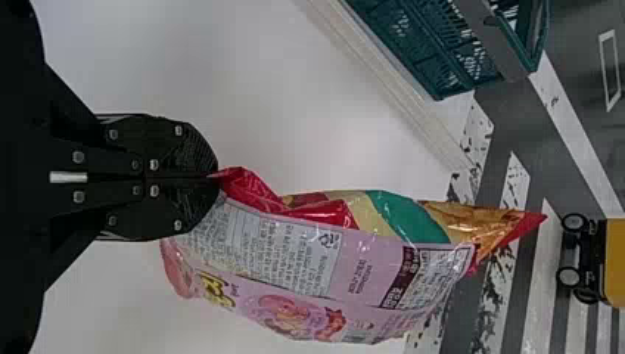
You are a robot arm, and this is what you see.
sensor-to-spot at pixel (552, 43) distance - 329 cm
closer to viewer the spot at pixel (553, 152) vs the spot at pixel (596, 95) - the spot at pixel (553, 152)
the spot at pixel (550, 309) camera depth - 276 cm
